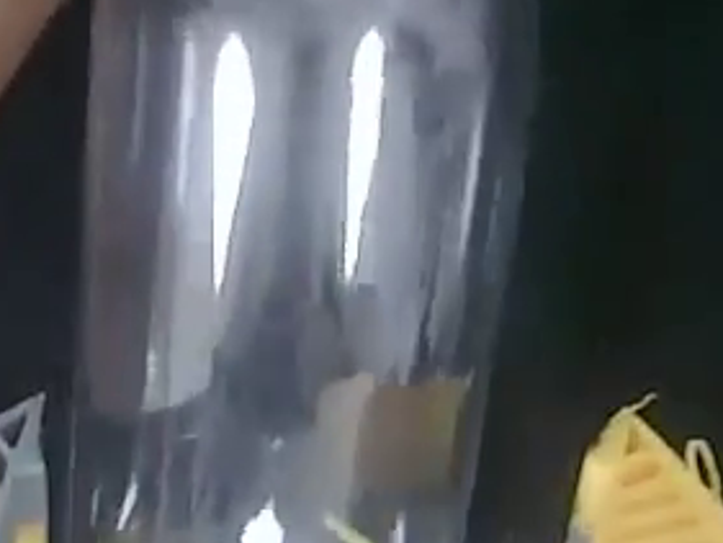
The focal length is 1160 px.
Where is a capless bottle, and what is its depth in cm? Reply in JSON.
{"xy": [292, 312], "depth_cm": 13.8}
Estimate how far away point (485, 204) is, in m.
0.148
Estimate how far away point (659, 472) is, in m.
0.141
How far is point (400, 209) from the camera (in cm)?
13.9
